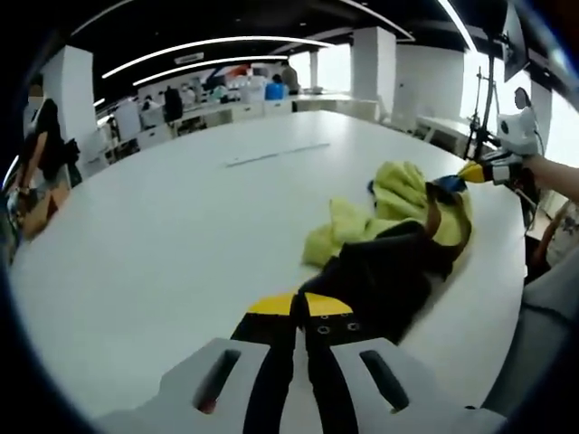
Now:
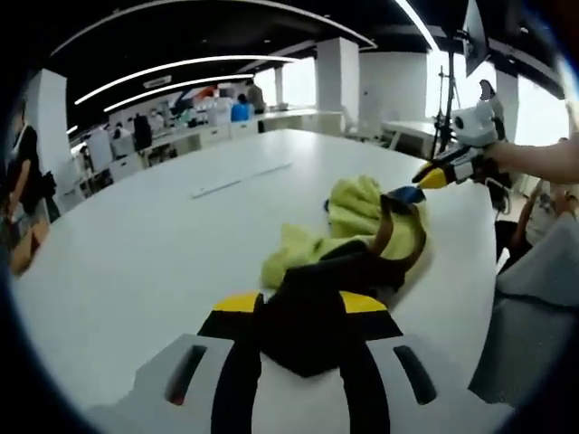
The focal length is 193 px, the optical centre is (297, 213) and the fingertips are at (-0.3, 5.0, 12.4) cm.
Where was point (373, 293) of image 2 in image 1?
[424, 279]
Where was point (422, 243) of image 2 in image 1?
[468, 233]
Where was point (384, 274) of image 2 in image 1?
[436, 260]
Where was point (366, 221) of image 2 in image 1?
[412, 207]
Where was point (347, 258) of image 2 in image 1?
[408, 236]
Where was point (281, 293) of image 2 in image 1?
[330, 271]
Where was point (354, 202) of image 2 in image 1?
[399, 187]
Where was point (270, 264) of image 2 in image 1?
[315, 240]
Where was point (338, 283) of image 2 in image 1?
[395, 264]
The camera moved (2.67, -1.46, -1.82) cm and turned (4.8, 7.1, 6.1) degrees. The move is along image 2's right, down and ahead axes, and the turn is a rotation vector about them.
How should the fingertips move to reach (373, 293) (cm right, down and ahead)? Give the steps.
Same point in image 1: (424, 279)
Lens distortion: too large to triangulate
Depth by eye ≈ 16.3 cm
Right of the camera ≈ 7.2 cm
Down from the camera ≈ 7.6 cm
From the fingertips = (right, down, depth) − fingertips = (7.2, 7.6, 16.3) − (-0.3, 5.0, 12.4) = (7.5, 2.6, 3.9) cm
Would the fingertips close on that exact spot? no
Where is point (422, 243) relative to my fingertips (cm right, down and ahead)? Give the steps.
Same point in image 1: (468, 233)
Lens distortion: too large to triangulate
Depth by eye ≈ 19.7 cm
Right of the camera ≈ 15.3 cm
Down from the camera ≈ 3.7 cm
From the fingertips = (right, down, depth) − fingertips = (15.3, 3.7, 19.7) − (-0.3, 5.0, 12.4) = (15.6, -1.3, 7.3) cm
Would the fingertips close on that exact spot? no
